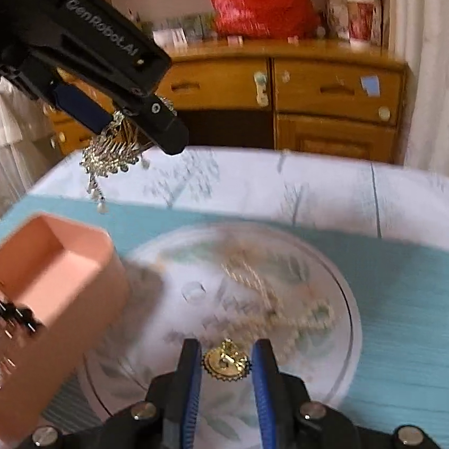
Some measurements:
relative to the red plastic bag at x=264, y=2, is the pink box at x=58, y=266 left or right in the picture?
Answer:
left
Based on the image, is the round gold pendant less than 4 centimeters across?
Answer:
Yes
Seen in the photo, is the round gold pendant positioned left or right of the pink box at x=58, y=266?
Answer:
right
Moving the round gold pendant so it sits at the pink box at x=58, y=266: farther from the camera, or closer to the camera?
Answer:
farther
